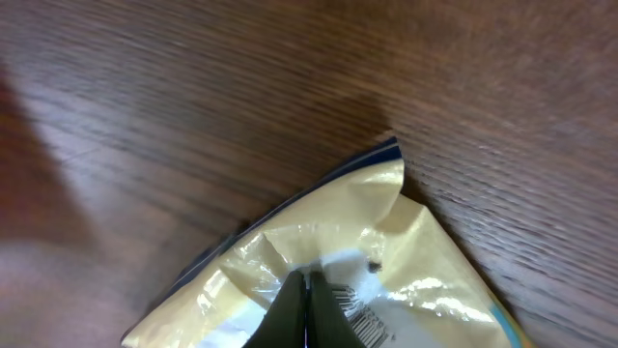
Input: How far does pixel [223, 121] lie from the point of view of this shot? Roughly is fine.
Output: 0.09 m.
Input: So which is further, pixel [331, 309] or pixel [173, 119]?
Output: Pixel [173, 119].
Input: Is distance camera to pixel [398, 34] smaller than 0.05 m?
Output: No.
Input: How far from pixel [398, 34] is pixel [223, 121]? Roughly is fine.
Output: 0.05 m.
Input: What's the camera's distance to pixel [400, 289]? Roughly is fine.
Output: 0.10 m.
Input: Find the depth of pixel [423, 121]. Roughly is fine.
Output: 0.09 m.
